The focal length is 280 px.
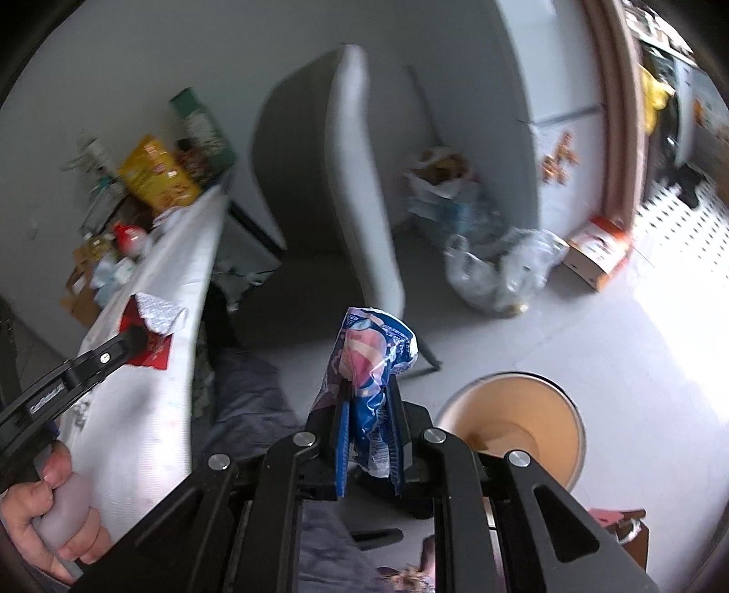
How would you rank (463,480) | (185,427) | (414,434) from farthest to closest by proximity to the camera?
(185,427) → (414,434) → (463,480)

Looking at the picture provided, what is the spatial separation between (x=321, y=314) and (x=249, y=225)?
60.0cm

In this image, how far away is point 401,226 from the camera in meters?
1.260

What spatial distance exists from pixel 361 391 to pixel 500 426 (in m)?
0.564

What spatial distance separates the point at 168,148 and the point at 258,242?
570 mm

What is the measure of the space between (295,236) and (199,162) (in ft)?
1.544

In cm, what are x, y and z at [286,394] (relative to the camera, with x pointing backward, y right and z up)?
(-50.9, -14.9, -15.6)

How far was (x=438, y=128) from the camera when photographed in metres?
0.913

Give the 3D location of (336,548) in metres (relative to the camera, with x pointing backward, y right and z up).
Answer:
(-0.204, -0.028, -0.234)

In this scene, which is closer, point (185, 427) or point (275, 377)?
point (185, 427)

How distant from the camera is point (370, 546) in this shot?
0.499 meters

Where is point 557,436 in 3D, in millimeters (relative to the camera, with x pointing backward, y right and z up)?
(-356, 326, -208)

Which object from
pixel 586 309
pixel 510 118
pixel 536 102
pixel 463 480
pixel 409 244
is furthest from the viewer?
pixel 409 244

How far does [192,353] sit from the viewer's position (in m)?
0.257

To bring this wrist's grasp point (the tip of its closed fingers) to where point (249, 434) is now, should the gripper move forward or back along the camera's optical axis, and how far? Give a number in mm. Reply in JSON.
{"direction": "forward", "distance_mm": 169}

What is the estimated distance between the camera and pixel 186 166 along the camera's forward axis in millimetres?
679

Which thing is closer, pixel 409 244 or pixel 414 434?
pixel 414 434

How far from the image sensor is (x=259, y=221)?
1.050m

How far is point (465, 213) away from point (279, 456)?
2.921 ft

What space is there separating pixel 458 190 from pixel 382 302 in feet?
1.885

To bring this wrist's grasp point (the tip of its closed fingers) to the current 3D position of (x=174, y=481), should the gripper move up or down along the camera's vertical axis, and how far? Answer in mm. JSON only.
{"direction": "down", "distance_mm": 103}

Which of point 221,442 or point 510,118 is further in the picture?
point 510,118

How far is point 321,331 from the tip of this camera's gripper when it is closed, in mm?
444

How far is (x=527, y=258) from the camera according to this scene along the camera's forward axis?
2.304 ft

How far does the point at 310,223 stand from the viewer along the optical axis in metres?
0.666

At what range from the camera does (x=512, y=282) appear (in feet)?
2.413

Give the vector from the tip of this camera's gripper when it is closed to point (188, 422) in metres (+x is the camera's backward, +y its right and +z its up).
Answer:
(-0.081, -0.166, -0.066)
